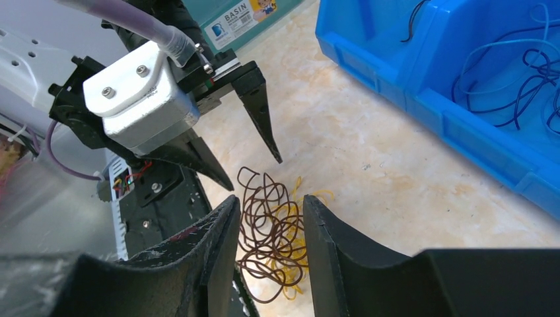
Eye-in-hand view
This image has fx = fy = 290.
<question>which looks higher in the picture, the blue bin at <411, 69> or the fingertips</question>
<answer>The blue bin at <411, 69></answer>
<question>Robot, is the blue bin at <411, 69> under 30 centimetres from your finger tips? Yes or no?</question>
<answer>Yes</answer>
